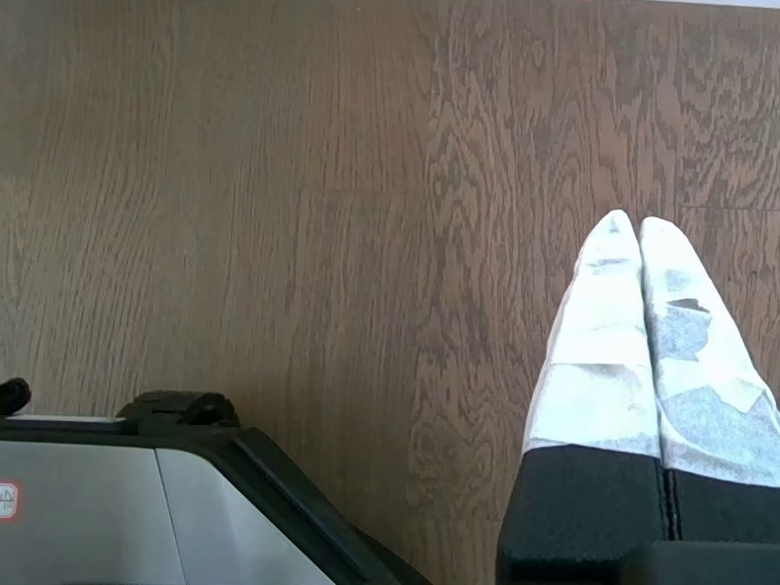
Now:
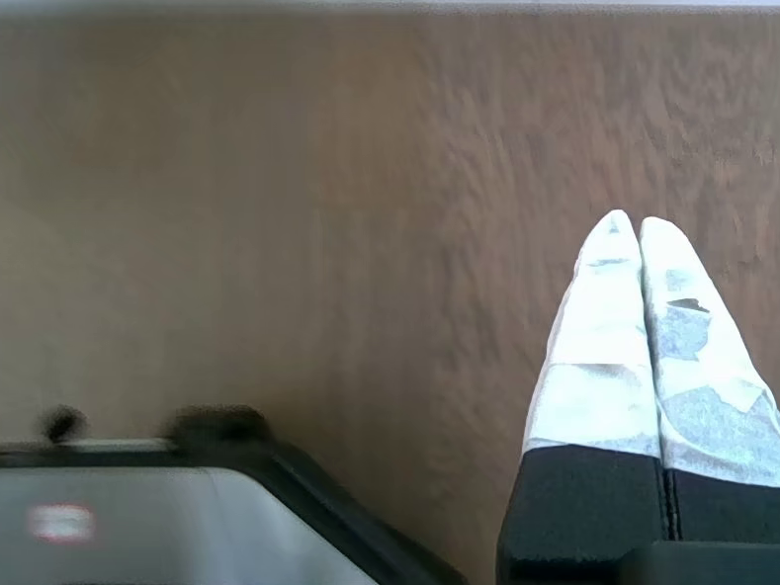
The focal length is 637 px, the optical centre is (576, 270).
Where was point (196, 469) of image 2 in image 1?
[147, 450]
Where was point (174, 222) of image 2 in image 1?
[155, 196]
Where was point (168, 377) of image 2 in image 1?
[135, 360]
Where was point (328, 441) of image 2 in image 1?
[302, 436]
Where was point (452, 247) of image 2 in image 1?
[447, 237]
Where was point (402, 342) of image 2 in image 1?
[388, 335]
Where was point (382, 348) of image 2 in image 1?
[366, 340]
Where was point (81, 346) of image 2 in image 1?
[44, 321]
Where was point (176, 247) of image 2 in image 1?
[155, 222]
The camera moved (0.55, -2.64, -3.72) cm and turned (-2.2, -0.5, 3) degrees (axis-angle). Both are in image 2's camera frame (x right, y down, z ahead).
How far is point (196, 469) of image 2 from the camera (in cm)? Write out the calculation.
In image 1: (147, 450)
Lens distortion: small
Without the rotation = (147, 450) rotated by (2.2, 0.5, -3) degrees = (169, 445)
Parallax in x = 169 - 196 = -27 px
Pixels from centre = 169 - 576 = -407 px
Depth = (focal length × move right - pixels from centre × move ahead) / parallax = (637 × 0.55 - (-407) × (-3.72)) / (-27) = (350.35 - 1514.04) / (-27) = -1163.69 / (-27) = 43.1 cm
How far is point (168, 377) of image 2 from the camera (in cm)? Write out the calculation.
In image 1: (135, 360)
Lens distortion: small
Without the rotation = (135, 360) rotated by (2.2, 0.5, -3) degrees = (150, 357)
Parallax in y = 357 - 377 = -20 px
Pixels from centre = 357 - 270 = 87 px
Depth = (focal length × move down - pixels from centre × move ahead) / parallax = (637 × (-2.64) - 87 × (-3.72)) / (-20) = (-1681.68 - (-323.64)) / (-20) = -1358.04 / (-20) = 67.9 cm
